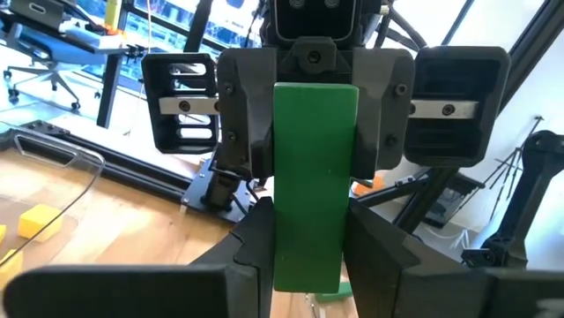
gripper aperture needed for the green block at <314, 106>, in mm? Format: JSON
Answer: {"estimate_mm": 25}
